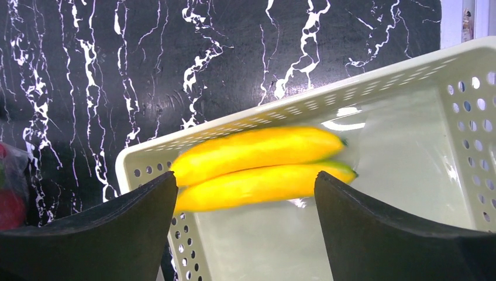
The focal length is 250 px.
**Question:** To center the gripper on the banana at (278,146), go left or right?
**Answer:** right

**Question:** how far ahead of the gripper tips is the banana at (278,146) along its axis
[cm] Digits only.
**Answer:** 5.0

